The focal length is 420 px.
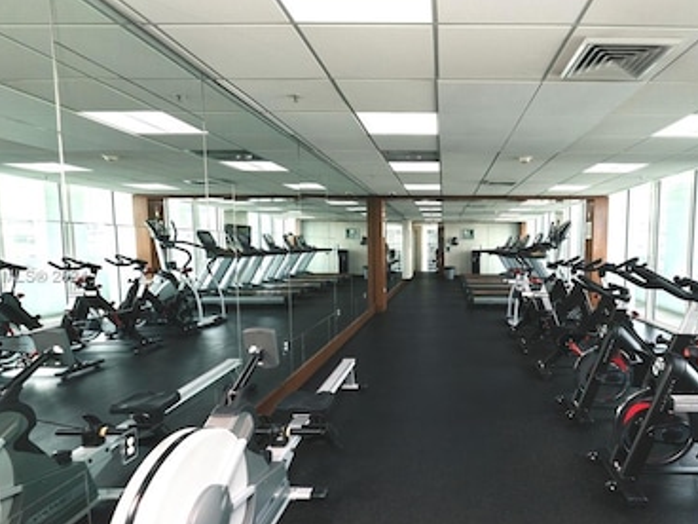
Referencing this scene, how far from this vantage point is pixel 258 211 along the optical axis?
22.5 ft

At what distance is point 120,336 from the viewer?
200 inches

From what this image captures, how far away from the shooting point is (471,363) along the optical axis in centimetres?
517

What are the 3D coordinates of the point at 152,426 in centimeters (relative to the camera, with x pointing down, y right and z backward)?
(86, -94, -245)

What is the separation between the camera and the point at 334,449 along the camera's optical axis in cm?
320

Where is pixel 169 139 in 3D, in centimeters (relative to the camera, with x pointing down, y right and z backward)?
(-120, -163, -478)

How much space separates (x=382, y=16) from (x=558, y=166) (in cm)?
438

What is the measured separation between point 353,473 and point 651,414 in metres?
1.95

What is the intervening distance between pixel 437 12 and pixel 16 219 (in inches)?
87.5

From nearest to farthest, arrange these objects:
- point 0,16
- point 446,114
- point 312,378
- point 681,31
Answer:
point 681,31 < point 0,16 < point 446,114 < point 312,378

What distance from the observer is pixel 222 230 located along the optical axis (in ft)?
15.1

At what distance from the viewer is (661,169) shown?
18.1 feet

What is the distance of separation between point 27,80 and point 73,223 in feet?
4.01

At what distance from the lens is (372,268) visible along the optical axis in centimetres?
930

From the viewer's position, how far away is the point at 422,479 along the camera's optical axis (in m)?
2.65

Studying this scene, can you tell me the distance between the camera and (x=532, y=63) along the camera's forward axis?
8.05 feet

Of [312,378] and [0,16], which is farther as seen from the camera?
[312,378]

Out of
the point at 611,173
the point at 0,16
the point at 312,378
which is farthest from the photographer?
the point at 611,173

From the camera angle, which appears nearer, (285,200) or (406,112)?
(406,112)

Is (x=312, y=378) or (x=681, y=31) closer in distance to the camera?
(x=681, y=31)

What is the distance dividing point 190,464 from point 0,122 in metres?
1.35

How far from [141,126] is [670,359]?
15.3 feet

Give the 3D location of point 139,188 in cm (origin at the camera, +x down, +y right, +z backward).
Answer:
(-62, -168, -423)
